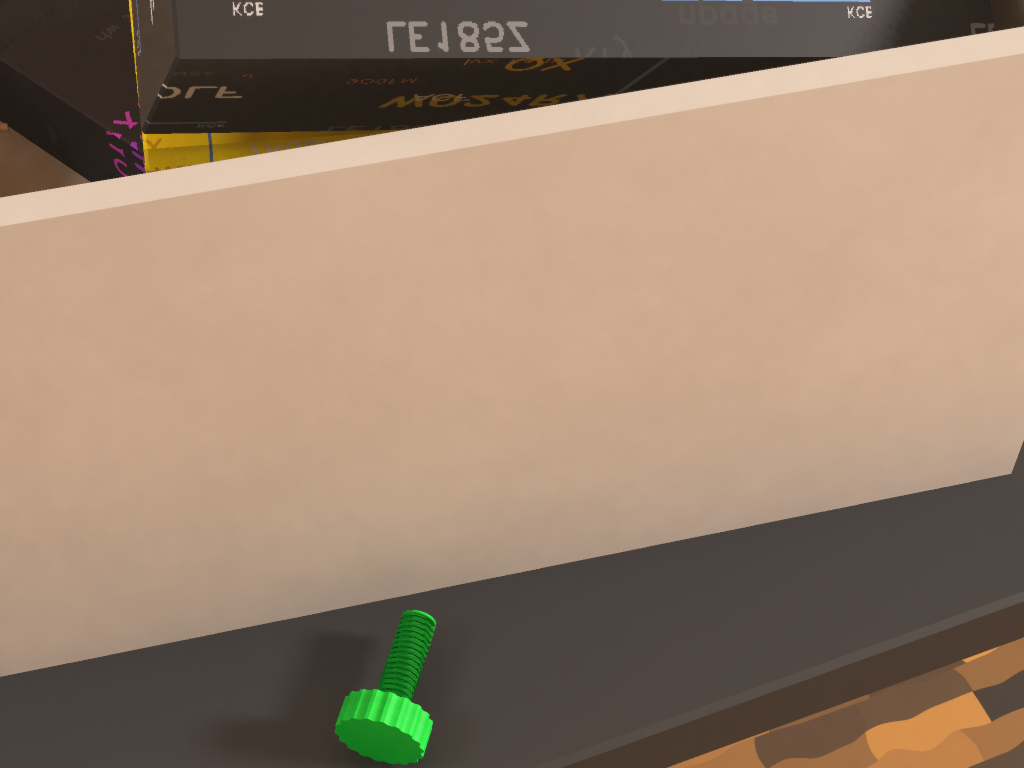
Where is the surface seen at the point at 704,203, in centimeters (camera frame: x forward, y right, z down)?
(39.7, 4.3, -4.0)

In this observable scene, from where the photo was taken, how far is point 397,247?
0.39 meters

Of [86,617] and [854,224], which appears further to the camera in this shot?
[86,617]

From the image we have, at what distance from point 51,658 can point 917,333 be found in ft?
0.81

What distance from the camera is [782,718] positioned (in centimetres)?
49.8

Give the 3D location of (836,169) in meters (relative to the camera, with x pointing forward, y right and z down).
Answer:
(0.398, 0.072, -0.048)

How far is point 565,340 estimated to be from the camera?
0.42m

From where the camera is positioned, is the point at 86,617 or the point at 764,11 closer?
the point at 764,11

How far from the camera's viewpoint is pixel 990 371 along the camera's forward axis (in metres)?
0.48

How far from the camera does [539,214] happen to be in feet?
1.27

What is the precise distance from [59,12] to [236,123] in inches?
7.67

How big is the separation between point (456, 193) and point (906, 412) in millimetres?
166

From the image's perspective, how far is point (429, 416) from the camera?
436mm

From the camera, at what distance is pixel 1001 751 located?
4.465ft

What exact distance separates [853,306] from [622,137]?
95 mm

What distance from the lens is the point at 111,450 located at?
16.47 inches

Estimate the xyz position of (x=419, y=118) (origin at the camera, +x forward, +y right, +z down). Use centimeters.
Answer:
(43.8, -2.3, -6.5)

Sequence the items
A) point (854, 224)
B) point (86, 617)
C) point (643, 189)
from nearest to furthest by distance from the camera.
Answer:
point (643, 189) → point (854, 224) → point (86, 617)

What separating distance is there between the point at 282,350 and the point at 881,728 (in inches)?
41.82

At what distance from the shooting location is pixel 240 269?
380 millimetres

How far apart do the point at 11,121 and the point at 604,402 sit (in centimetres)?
26.6

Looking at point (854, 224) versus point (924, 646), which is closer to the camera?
point (854, 224)

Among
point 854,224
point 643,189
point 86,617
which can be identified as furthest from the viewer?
point 86,617
